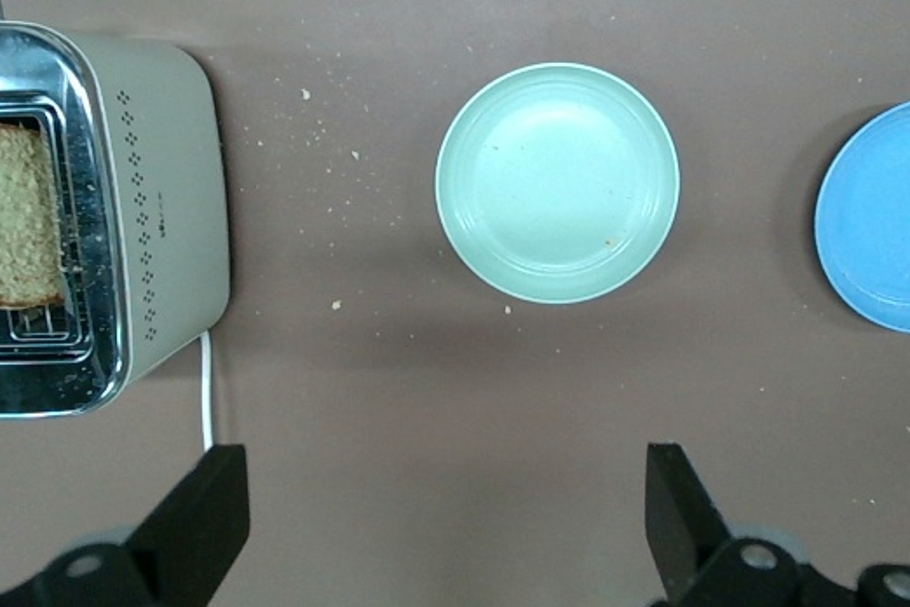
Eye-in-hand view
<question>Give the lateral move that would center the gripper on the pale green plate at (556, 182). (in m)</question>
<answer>Measured left/right from the fingertips, the pale green plate at (556, 182) sits 0.064 m to the right.</answer>
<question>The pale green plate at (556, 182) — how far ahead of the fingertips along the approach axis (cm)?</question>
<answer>The gripper's remaining advance to be level with the pale green plate at (556, 182) is 41.0 cm.</answer>
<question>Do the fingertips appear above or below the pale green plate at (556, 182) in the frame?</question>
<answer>In the frame, the fingertips are below the pale green plate at (556, 182).</answer>
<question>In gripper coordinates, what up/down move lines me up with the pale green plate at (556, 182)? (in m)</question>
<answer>In the gripper frame, the vertical correction needed to align with the pale green plate at (556, 182) is 0.044 m up.</answer>
